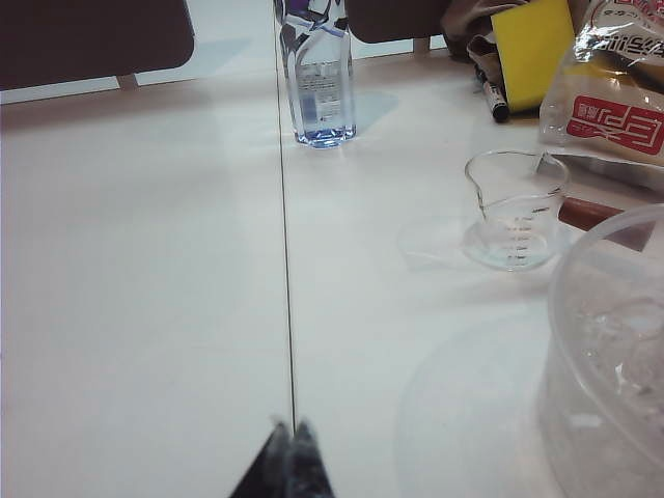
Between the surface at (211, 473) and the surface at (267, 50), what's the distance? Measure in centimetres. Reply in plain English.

The straight-line distance between the surface at (211, 473) and the surface at (267, 50) is 65.9 centimetres.

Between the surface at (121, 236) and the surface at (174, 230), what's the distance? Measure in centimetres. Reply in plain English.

The straight-line distance between the surface at (121, 236) and the surface at (174, 230) is 4.1 centimetres.

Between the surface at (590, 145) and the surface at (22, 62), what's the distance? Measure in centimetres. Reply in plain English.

The straight-line distance between the surface at (590, 145) and the surface at (22, 62) is 64.8 centimetres.

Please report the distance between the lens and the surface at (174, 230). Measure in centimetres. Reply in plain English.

The surface at (174, 230) has a depth from the camera of 36.2 centimetres.

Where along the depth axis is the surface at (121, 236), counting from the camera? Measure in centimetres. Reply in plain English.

The z-distance from the camera to the surface at (121, 236) is 36.3 centimetres.

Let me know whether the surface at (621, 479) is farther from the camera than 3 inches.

Yes.

